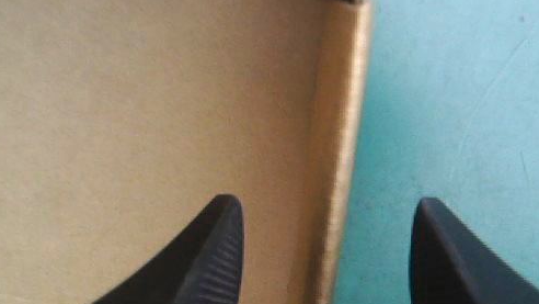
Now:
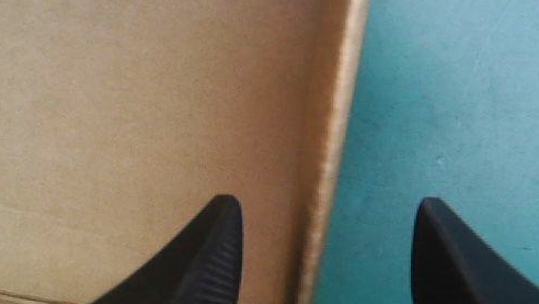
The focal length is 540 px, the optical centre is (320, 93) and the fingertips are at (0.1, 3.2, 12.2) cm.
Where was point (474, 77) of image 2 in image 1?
[459, 158]
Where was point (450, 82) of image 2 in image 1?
[437, 163]
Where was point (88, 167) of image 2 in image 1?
[90, 255]
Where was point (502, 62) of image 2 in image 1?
[485, 142]
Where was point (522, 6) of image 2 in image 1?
[501, 89]
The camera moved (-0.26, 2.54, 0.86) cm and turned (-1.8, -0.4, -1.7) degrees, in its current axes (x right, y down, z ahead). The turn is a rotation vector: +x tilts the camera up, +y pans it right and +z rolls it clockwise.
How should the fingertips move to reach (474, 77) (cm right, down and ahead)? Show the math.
In image 1: (459, 158)
Lens distortion: small
Without the rotation = (459, 158) rotated by (1.8, 0.4, 1.7) degrees = (461, 145)
Parallax in y = 145 - 77 = 68 px
Pixels from centre = 145 - 93 = 52 px
Depth = (focal length * move down - pixels from centre * move ahead) / parallax = (540 * 2.54 - 52 * 0.86) / 68 = (1371.6 - 44.72) / 68 = 1326.88 / 68 = 19.5 cm
Right of the camera = (x - centre x) * depth / focal length = (474 - 320) * 19.5 / 540 = 5.6 cm
Down from the camera = (y - centre y) * depth / focal length = (77 - 93) * 19.5 / 540 = -0.6 cm
From the fingertips = (right, down, depth) - fingertips = (5.6, -0.6, 19.5) - (0.1, 3.2, 12.2) = (5.5, -3.8, 7.3) cm
If I closed now, would that point be between the fingertips? no
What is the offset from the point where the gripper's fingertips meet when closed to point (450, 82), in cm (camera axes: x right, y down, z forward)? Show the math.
In image 1: (437, 163)
Lens distortion: small
Without the rotation = (437, 163) rotated by (1.8, 0.4, 1.7) degrees = (439, 149)
Parallax in y = 149 - 82 = 67 px
Pixels from centre = 149 - 93 = 56 px
Depth = (focal length * move down - pixels from centre * move ahead) / parallax = (540 * 2.54 - 56 * 0.86) / 67 = (1371.6 - 48.16) / 67 = 1323.44 / 67 = 19.8 cm
Right of the camera = (x - centre x) * depth / focal length = (450 - 320) * 19.8 / 540 = 4.8 cm
Down from the camera = (y - centre y) * depth / focal length = (82 - 93) * 19.8 / 540 = -0.4 cm
From the fingertips = (right, down, depth) - fingertips = (4.8, -0.4, 19.8) - (0.1, 3.2, 12.2) = (4.7, -3.6, 7.6) cm
If I closed now, would that point be between the fingertips? no
